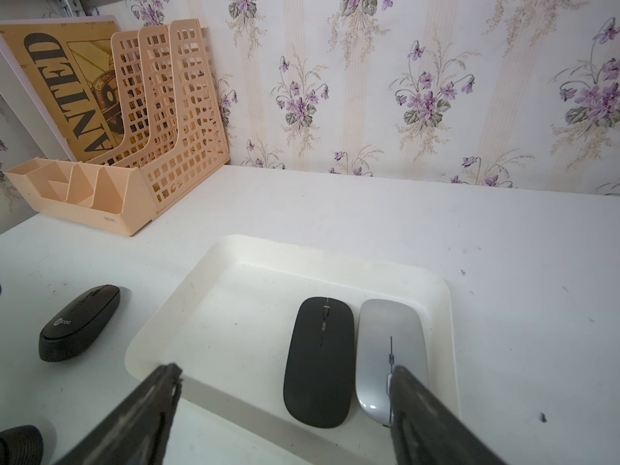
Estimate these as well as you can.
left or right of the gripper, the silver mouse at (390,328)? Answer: right
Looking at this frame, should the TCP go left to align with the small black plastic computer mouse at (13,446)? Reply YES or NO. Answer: YES.
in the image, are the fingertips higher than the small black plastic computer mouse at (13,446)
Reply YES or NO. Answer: YES.
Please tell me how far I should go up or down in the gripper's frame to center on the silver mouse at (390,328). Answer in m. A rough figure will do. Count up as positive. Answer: -0.10
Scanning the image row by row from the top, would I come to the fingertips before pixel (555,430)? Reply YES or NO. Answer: YES.
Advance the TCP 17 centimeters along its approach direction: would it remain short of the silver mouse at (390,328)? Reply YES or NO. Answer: NO.
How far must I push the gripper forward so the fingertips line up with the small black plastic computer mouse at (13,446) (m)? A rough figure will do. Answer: 0.05
